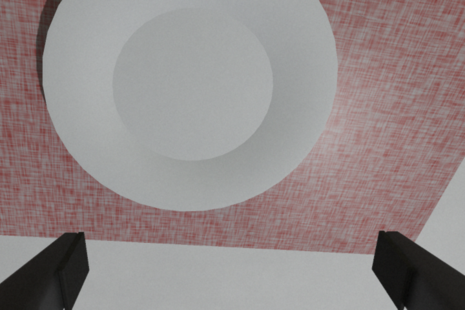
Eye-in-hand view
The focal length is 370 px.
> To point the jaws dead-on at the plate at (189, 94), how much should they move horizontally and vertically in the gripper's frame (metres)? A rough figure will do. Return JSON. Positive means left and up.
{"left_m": 0.02, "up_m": 0.03}
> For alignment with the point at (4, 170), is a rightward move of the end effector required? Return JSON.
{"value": false}
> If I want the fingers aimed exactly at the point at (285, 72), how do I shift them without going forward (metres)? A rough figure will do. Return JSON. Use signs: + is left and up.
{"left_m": -0.05, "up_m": 0.04}
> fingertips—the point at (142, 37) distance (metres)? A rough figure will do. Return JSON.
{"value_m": 0.17}
